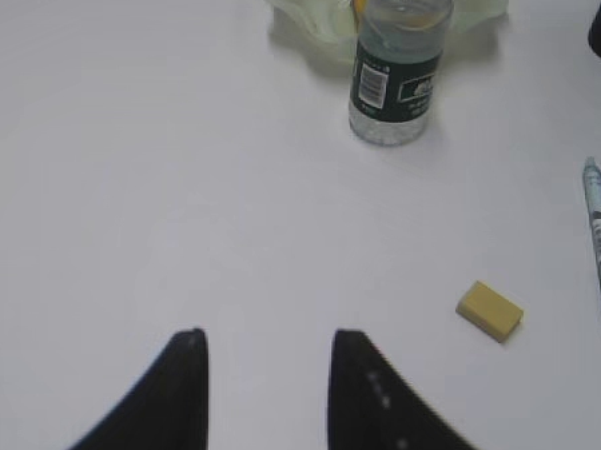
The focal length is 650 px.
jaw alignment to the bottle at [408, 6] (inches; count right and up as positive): (3.6, 1.7)
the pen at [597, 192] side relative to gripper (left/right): right
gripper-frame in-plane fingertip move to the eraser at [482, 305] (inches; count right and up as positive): (5.2, -4.7)
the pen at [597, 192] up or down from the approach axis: down
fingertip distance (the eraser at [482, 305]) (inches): 11.8
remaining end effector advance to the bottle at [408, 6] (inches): 13.0
